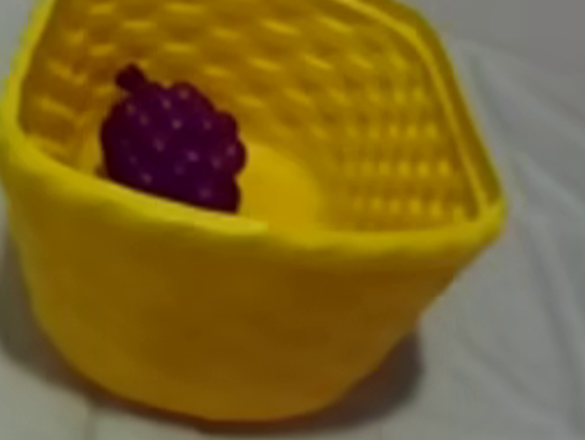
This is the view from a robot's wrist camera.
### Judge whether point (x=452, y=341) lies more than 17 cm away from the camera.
yes

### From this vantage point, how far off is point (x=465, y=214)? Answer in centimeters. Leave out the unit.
34.1

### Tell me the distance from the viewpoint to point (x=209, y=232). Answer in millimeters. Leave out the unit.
263

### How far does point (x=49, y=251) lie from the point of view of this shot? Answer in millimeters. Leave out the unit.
288

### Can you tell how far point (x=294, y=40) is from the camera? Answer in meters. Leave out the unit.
0.459

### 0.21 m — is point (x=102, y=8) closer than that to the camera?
no

